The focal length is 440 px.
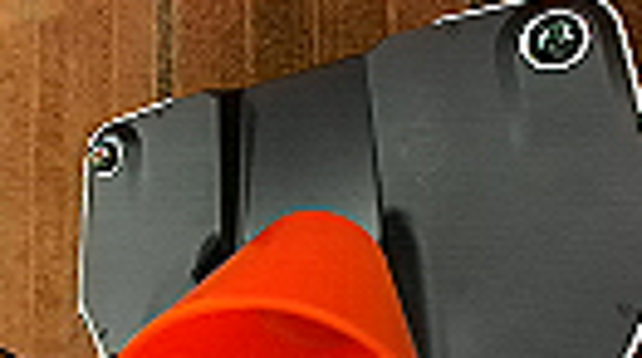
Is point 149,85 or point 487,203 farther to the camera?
point 149,85

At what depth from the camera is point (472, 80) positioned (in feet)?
1.407

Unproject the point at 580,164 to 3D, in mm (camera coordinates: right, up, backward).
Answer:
(232, 13, -389)

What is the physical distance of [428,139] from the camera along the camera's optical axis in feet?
1.442

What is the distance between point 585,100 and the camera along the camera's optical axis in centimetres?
39.0

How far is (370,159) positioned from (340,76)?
10.2 cm

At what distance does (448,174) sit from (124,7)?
833mm

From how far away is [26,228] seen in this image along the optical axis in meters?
1.034

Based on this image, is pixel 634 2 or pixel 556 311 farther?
pixel 634 2

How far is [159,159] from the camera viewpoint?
563mm

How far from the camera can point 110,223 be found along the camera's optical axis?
58.2 cm

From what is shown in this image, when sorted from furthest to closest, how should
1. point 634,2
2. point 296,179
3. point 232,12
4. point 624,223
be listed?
point 232,12
point 634,2
point 296,179
point 624,223

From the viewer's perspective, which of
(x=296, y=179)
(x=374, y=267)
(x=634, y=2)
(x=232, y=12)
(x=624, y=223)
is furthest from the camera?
(x=232, y=12)

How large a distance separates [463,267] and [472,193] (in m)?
0.071

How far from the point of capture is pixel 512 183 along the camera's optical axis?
1.344ft

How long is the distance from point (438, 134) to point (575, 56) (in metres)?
0.137

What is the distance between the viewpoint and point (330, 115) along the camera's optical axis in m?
0.493

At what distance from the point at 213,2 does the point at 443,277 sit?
70.3cm

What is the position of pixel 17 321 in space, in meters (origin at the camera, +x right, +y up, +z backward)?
(-0.696, -0.327, -1.028)

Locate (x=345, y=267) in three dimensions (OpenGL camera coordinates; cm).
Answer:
(0.8, -2.9, -14.4)

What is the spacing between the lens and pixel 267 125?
1.760ft

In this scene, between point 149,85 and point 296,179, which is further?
point 149,85

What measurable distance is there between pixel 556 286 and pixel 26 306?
1.097 m
